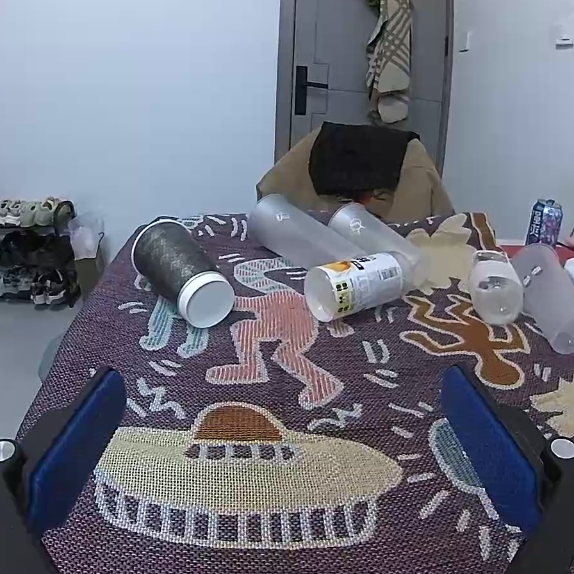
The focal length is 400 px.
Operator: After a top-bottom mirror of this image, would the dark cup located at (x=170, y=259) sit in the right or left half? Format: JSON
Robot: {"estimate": "left"}
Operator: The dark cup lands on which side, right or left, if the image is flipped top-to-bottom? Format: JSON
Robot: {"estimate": "left"}
